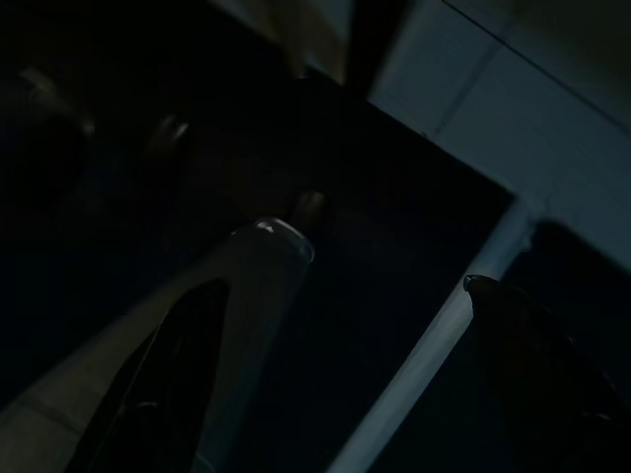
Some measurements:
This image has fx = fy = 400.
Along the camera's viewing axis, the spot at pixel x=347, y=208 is 0.663 meters out.
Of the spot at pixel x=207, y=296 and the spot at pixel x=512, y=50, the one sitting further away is the spot at pixel x=512, y=50.
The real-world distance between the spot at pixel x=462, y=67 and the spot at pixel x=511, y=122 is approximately 0.124 meters.
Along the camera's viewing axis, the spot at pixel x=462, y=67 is 0.668 meters out.
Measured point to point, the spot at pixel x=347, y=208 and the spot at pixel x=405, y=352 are 0.270 meters apart.
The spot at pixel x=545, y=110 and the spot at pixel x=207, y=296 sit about 0.744 meters from each other.
